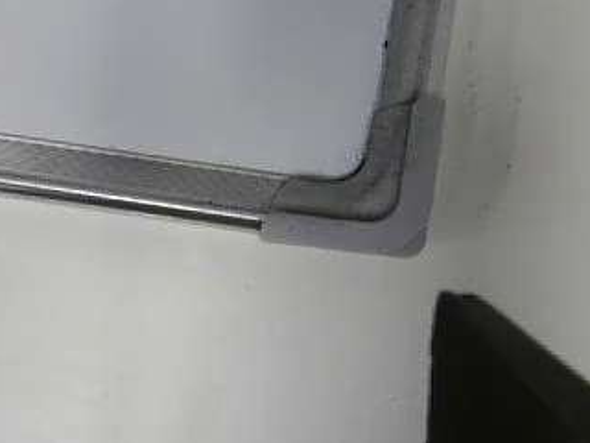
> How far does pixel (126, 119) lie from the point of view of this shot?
Relative to the camera, pixel (126, 119) sits at a depth of 25.8 cm.
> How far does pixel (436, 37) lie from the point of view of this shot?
Relative to the camera, pixel (436, 37) sits at a depth of 26.0 cm.
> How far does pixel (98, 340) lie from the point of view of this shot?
Relative to the camera, pixel (98, 340) sits at a depth of 26.8 cm.
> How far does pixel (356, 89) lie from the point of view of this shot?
Relative to the camera, pixel (356, 89) sits at a depth of 26.2 cm.
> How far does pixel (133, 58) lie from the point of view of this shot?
Relative to the camera, pixel (133, 58) sits at a depth of 25.8 cm.
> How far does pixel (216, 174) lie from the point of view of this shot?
Relative to the camera, pixel (216, 174) sits at a depth of 25.7 cm.
